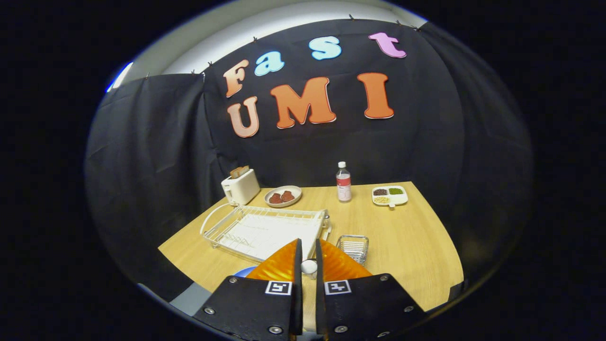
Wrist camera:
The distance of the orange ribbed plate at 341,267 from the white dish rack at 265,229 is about 0.501 m.
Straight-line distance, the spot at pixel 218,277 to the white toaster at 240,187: 0.512 m.
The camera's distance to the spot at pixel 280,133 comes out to 0.866 m.
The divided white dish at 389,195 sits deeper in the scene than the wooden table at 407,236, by 0.220 m.
